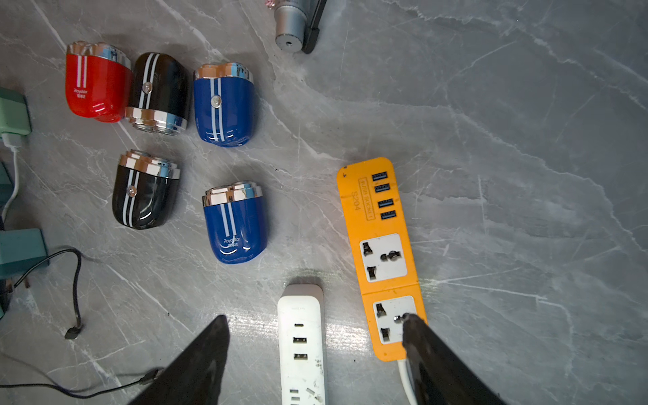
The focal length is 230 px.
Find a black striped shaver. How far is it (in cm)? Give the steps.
Pixel: (147, 180)
Endpoints: (135, 229), (152, 156)
Size in pixels = sqrt((152 - 135)**2 + (229 - 156)**2) = 75 px
Actual size ~ 6.9 cm
Depth = focal length * actual size / size in pixels = 230 * 6.9 / 75 = 21.2 cm
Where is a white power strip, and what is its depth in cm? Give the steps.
Pixel: (300, 307)
Endpoints: (279, 345), (323, 344)
Size in pixels = sqrt((323 - 279)**2 + (345 - 344)**2) = 44 px
Actual size ~ 4.0 cm
Depth = focal length * actual size / size in pixels = 230 * 4.0 / 44 = 20.9 cm
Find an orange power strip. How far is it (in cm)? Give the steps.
Pixel: (368, 186)
Endpoints: (355, 266), (412, 253)
Size in pixels = sqrt((412 - 355)**2 + (266 - 253)**2) = 58 px
Actual size ~ 4.8 cm
Depth = focal length * actual size / size in pixels = 230 * 4.8 / 58 = 19.0 cm
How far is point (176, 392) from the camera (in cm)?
6.2
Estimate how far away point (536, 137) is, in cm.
20.6
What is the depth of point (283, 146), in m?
0.233
